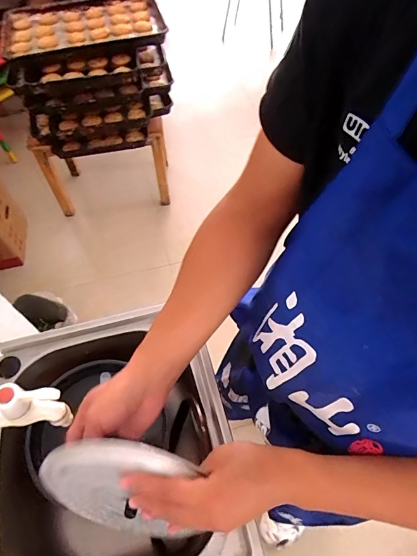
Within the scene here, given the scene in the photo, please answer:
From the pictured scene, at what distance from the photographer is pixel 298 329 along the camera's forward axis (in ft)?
1.26

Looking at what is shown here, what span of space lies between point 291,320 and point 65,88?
1.24m

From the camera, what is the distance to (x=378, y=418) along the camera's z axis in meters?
0.33

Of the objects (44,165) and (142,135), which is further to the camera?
(44,165)

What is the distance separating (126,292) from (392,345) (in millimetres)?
1423

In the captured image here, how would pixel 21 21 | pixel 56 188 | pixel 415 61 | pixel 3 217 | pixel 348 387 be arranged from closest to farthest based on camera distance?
pixel 415 61 < pixel 348 387 < pixel 21 21 < pixel 3 217 < pixel 56 188

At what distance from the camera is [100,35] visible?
1312mm

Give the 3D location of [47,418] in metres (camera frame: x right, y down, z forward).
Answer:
(-0.170, 0.149, 0.366)

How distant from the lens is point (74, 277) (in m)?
1.55

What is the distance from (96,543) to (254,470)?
1.461ft

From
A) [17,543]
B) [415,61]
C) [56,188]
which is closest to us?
[415,61]

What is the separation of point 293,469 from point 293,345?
0.403 ft

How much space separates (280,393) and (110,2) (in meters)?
1.68

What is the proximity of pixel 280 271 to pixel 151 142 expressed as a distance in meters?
1.26

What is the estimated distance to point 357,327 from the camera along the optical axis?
0.33m

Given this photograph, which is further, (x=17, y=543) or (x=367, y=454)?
(x=17, y=543)

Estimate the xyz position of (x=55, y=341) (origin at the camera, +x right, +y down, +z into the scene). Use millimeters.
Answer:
(-267, 112, 611)

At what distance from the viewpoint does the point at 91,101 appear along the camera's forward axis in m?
1.30

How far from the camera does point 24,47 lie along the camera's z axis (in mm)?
1272

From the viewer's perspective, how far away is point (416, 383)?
0.943 ft

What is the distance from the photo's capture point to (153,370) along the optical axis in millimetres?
419

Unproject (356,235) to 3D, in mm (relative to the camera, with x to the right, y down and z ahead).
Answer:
(120, -33, 294)
